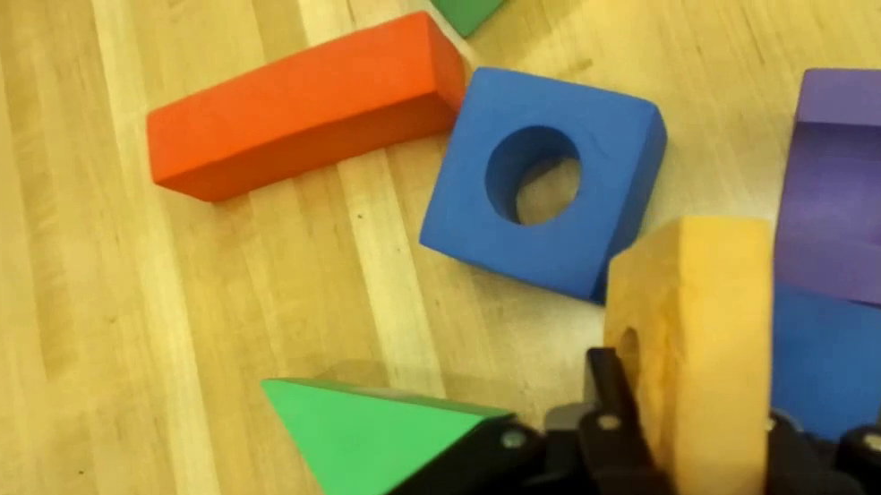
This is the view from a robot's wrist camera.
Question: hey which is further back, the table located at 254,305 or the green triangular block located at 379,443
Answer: The table is deeper.

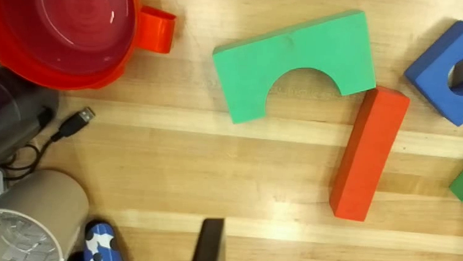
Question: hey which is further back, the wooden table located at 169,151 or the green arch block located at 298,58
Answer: The wooden table is deeper.

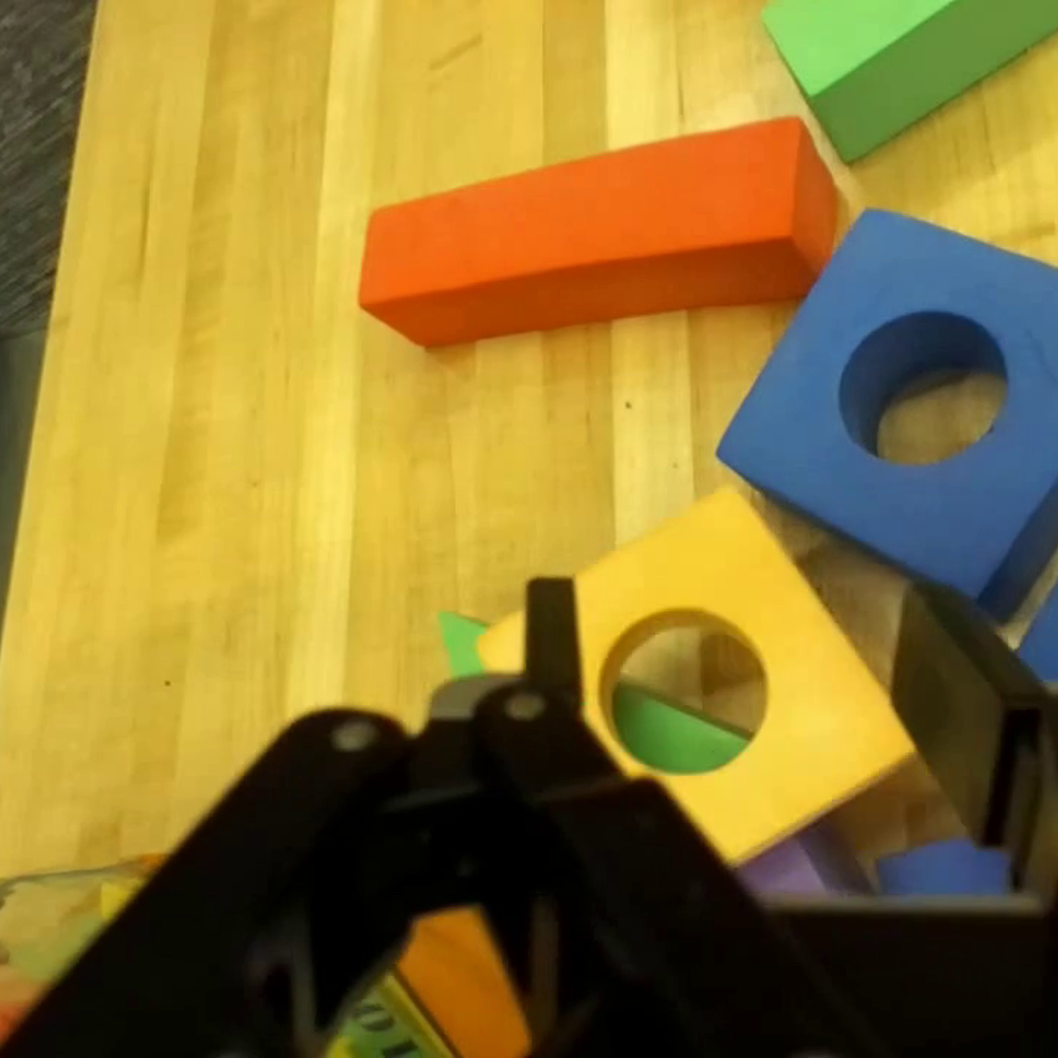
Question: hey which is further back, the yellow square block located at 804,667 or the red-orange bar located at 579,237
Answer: The red-orange bar is deeper.

